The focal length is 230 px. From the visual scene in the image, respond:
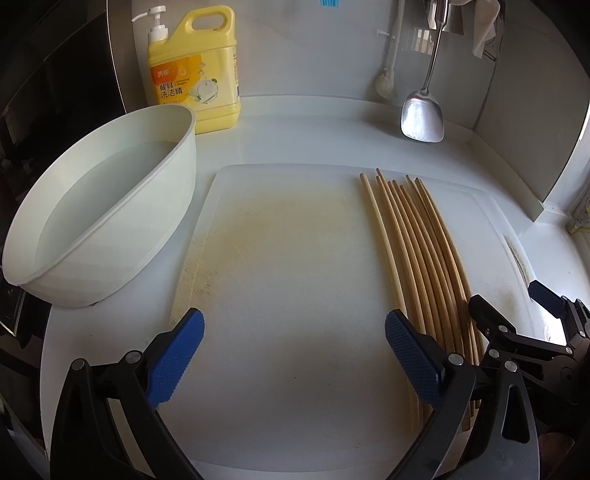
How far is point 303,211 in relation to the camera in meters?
0.199

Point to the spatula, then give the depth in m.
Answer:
(424,114), 0.298 m

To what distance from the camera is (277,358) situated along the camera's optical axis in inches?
4.94

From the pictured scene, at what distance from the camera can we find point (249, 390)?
11.3 centimetres

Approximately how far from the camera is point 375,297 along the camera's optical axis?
0.150 m

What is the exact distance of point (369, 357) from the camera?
12.5 centimetres

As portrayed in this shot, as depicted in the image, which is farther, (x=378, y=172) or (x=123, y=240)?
(x=378, y=172)

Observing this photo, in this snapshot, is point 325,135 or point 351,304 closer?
point 351,304

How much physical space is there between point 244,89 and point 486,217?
440 millimetres

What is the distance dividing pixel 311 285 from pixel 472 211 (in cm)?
23.1

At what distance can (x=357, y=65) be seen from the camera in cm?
30.3

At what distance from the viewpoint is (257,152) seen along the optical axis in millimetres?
277

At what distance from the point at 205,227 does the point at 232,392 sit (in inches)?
5.26

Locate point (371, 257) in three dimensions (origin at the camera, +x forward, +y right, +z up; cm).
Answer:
(17.1, 6.0, -0.8)

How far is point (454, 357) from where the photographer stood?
0.203 feet

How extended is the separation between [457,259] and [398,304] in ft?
0.258

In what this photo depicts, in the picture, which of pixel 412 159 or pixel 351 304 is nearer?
pixel 351 304

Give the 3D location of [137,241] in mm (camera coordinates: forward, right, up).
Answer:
(137, -116, 4)
